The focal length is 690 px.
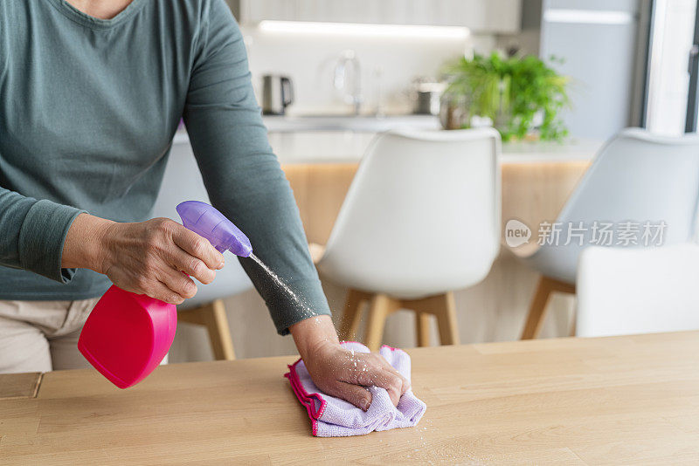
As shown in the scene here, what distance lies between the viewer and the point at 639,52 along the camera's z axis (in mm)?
4266

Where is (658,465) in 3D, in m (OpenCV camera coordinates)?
(0.29, 0.22, 0.65)

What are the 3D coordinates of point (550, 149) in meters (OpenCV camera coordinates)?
(0.62, -0.26, 2.13)

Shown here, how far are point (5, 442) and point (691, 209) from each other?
1.75 metres

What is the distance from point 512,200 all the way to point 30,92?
147cm

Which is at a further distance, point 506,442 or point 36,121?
point 36,121

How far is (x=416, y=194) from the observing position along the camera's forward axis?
5.41 ft

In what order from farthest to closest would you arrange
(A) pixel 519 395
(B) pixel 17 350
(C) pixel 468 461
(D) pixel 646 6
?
1. (D) pixel 646 6
2. (B) pixel 17 350
3. (A) pixel 519 395
4. (C) pixel 468 461

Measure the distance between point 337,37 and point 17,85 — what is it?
3709mm

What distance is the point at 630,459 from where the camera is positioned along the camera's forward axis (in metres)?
0.66

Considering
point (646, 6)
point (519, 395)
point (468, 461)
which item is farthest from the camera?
point (646, 6)

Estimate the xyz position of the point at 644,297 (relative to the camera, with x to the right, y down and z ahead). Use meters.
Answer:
(0.56, 0.12, 1.30)

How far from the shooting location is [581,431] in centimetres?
72

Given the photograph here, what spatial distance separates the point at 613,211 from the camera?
183cm

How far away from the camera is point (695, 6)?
399cm

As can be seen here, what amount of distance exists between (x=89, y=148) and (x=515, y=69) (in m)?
1.63

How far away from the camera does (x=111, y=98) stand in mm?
928

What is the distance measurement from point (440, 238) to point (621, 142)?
544 millimetres

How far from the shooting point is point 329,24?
14.1 ft

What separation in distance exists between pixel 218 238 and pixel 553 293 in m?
1.65

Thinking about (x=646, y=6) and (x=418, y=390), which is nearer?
(x=418, y=390)

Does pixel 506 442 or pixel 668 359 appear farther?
pixel 668 359

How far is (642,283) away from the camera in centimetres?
130
